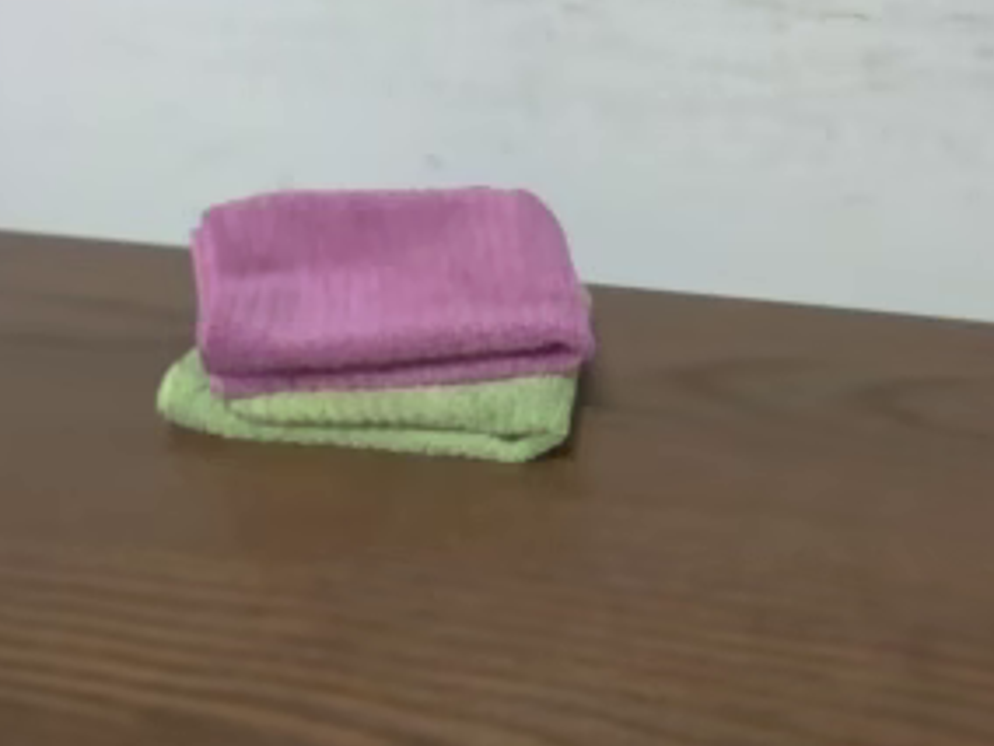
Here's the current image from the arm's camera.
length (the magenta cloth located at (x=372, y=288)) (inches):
5.9
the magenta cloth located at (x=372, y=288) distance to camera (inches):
18.4
